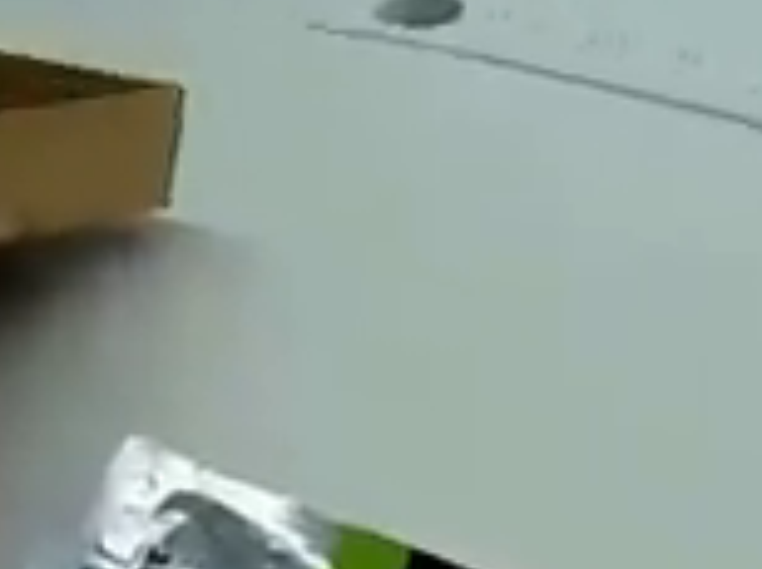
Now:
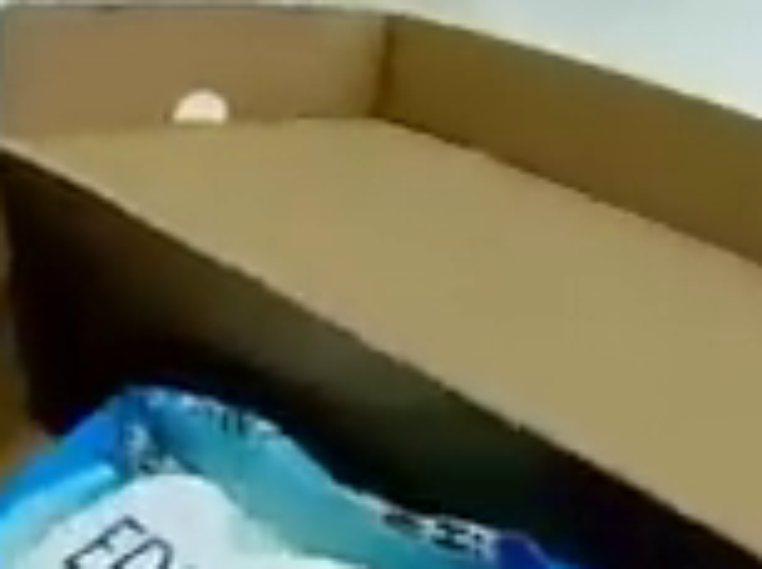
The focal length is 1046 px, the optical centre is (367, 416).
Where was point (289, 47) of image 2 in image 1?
out of view
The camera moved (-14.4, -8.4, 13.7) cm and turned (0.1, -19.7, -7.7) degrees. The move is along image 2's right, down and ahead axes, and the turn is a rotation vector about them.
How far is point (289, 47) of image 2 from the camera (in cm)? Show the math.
In image 1: out of view, so can't triangulate
Depth ≈ 33.0 cm
